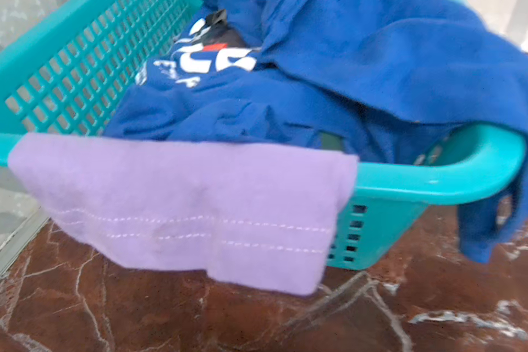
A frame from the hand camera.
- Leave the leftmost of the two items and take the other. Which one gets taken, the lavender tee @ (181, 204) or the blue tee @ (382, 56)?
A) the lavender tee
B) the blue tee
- B) the blue tee
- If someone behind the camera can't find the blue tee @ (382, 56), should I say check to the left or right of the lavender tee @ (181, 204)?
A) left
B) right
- B) right
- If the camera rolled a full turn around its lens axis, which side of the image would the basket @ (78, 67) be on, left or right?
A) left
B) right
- A) left
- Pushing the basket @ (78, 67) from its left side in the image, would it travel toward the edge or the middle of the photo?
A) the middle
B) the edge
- A) the middle
